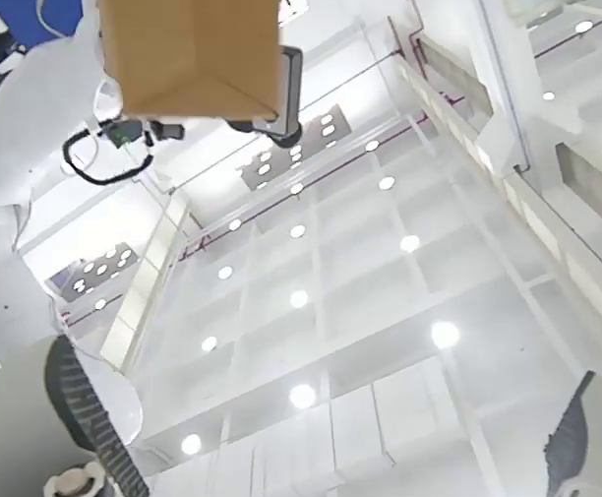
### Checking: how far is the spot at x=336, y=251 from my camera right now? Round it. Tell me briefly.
Close to 27 feet.

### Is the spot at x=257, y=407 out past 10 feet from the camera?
yes

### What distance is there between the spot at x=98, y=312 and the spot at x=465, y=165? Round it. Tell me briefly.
Close to 22 feet.

